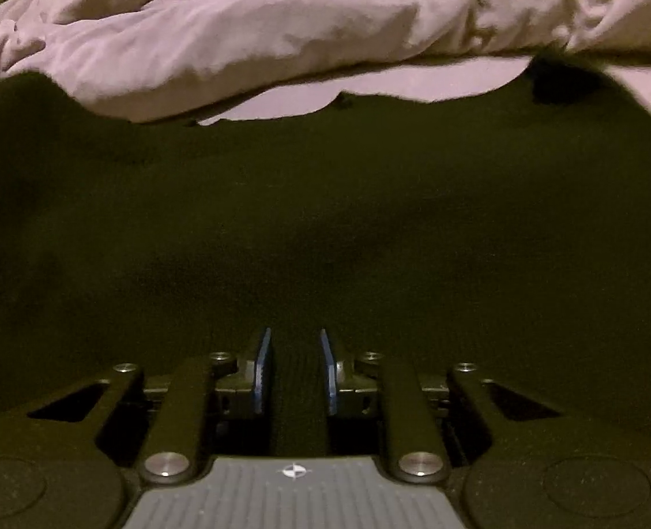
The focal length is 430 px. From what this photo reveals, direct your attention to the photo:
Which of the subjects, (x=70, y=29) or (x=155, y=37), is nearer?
(x=155, y=37)

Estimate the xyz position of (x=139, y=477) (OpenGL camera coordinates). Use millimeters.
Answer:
(-27, -32, -54)

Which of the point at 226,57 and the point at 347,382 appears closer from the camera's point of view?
the point at 347,382

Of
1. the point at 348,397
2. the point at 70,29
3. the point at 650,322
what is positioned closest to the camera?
the point at 348,397

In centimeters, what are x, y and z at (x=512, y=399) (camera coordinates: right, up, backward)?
(3.9, -2.8, -8.1)

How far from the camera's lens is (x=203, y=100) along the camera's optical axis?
0.414 meters

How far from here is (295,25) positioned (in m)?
0.390

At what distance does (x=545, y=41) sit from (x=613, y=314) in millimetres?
395

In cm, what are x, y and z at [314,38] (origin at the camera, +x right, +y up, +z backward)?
(-0.8, 22.8, -39.5)

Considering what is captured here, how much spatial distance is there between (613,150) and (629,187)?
1.41 inches

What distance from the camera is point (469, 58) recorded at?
423 mm

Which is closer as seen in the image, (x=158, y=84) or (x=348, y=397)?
(x=348, y=397)

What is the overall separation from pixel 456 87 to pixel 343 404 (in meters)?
0.358

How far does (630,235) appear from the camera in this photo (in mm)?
176

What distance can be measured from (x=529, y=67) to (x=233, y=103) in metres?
0.283

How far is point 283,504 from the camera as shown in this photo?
0.051 m

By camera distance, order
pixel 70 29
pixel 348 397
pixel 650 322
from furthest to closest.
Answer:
pixel 70 29, pixel 650 322, pixel 348 397

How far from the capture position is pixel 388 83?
0.392 metres

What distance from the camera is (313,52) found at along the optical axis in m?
0.404

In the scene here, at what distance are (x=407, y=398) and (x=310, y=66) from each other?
408 mm

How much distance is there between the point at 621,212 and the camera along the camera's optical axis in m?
0.188

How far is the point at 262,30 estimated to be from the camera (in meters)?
0.390
